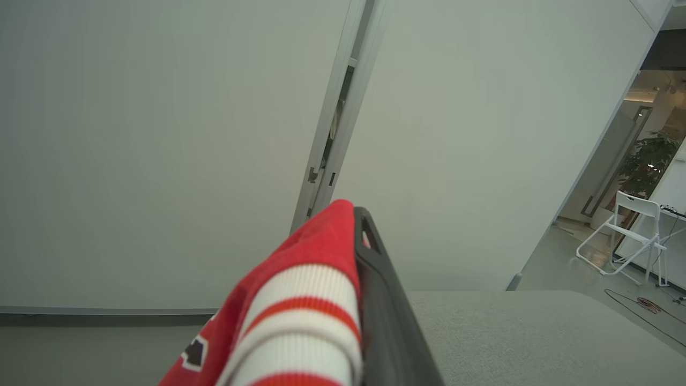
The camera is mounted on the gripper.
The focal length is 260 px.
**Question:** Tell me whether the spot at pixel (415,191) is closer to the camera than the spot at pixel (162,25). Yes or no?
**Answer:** no

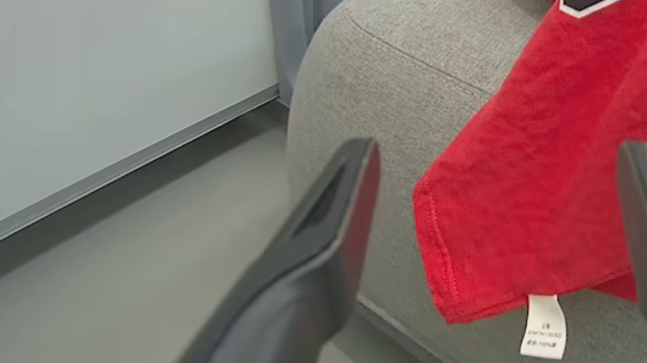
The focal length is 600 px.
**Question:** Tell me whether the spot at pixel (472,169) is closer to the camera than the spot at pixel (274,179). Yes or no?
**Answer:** yes

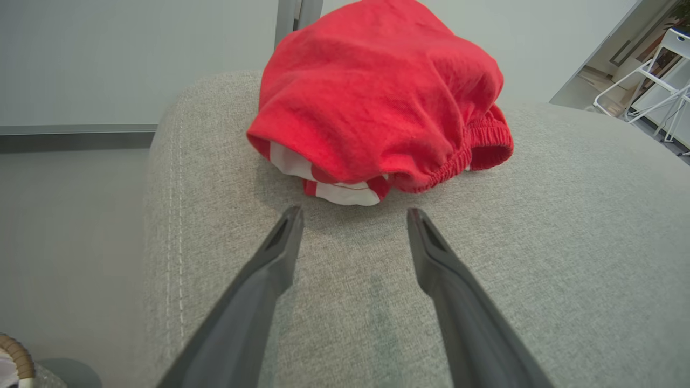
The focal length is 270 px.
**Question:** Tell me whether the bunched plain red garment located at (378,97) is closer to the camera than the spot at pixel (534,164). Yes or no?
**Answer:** yes

